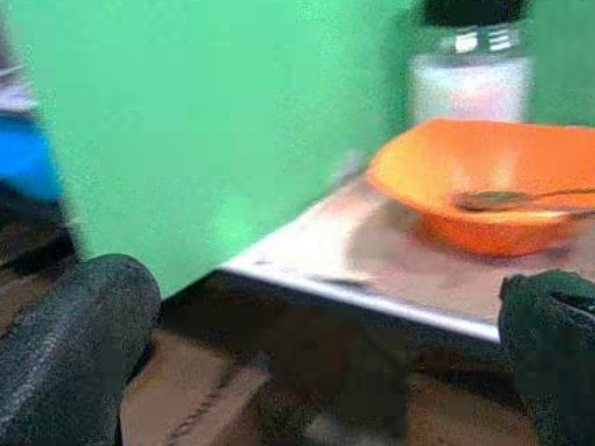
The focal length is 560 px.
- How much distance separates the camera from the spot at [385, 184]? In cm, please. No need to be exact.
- The range from the camera to the spot at [385, 184] is 41 cm.
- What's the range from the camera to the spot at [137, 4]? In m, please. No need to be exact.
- The camera sees the spot at [137, 4] at a depth of 0.34 m.
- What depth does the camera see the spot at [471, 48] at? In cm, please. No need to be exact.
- The range from the camera to the spot at [471, 48] is 50 cm.
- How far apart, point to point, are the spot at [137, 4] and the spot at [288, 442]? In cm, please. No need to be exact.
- The spot at [288, 442] lies at a distance from the spot at [137, 4] of about 86 cm.
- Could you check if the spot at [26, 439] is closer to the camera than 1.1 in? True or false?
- false
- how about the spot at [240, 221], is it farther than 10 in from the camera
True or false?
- true
